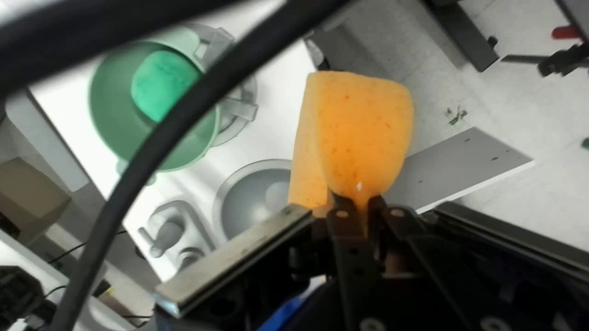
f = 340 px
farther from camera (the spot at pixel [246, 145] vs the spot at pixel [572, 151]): spot at pixel [572, 151]
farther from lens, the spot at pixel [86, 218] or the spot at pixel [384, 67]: spot at pixel [86, 218]
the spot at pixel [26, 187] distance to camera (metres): 1.44
